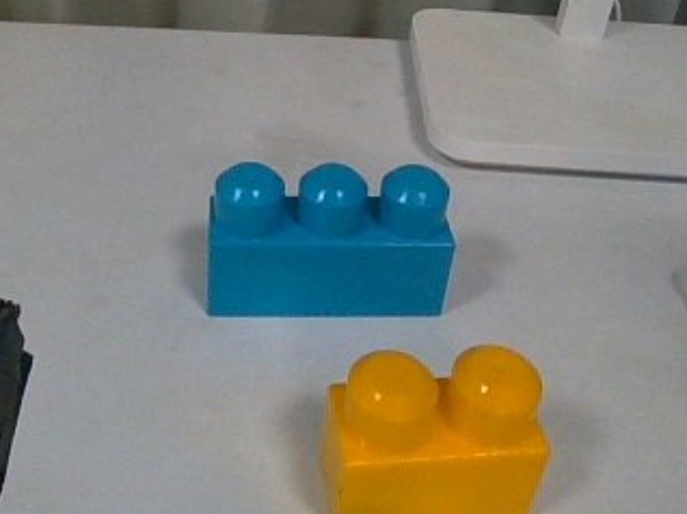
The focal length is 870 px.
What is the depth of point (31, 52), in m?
0.547
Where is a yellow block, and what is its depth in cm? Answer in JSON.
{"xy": [437, 441], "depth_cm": 25.5}
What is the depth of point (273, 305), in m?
0.350
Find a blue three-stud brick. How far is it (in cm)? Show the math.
Location: (329, 242)
Opposite edges: (208, 239), (454, 239)
Size in pixels = 454 - 208 = 246 px
Actual size ≈ 9.6 cm
Depth = focal length × actual size / size in pixels = 870 × 9.6 / 246 = 34.0 cm
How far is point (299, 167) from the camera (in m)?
0.450
